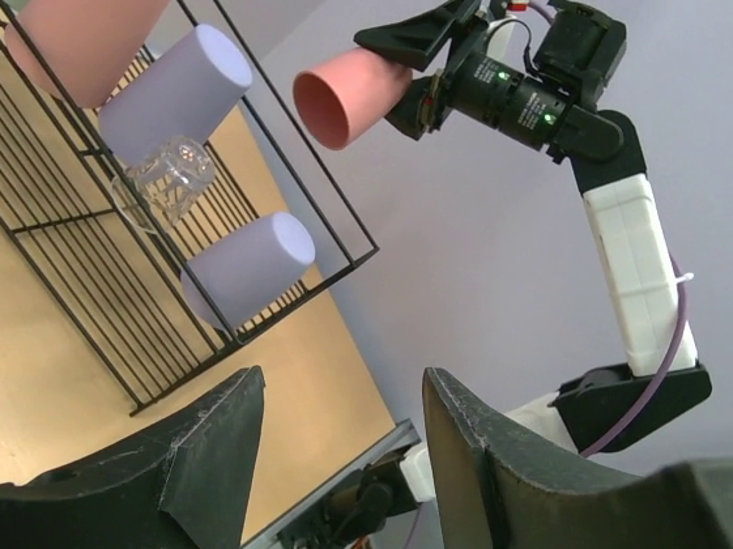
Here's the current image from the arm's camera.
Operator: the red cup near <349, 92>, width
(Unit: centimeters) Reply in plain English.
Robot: The red cup near <349, 92> is roughly 6.8 cm across.
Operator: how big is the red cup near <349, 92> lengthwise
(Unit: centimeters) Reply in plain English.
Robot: Tip to tip, the red cup near <349, 92> measures about 9.6 cm.
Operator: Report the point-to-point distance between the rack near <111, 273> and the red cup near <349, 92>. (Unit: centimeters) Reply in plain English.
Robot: The actual distance between the rack near <111, 273> and the red cup near <349, 92> is close to 32.9 cm.
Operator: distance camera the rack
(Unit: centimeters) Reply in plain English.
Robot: The camera sees the rack at a depth of 56.9 cm.
